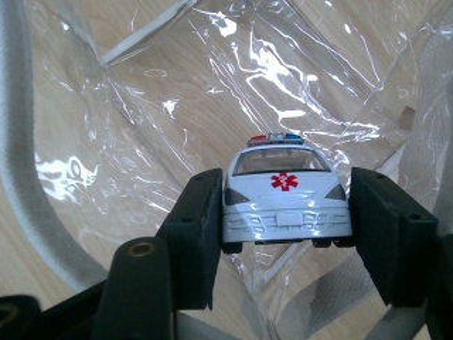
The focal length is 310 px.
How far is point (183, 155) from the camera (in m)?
0.271
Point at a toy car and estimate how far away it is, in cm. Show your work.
Location: (285, 206)
Endpoints: (224, 195), (340, 186)
Span in pixels = √((340 - 224)² + (195 - 186)²) = 116 px
Physical span ≈ 3.6 cm
Distance from the camera = focal length · physical span / span in pixels = 310 · 3.6 / 116 = 9.6 cm
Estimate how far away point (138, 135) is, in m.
0.270
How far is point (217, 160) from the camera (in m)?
0.272
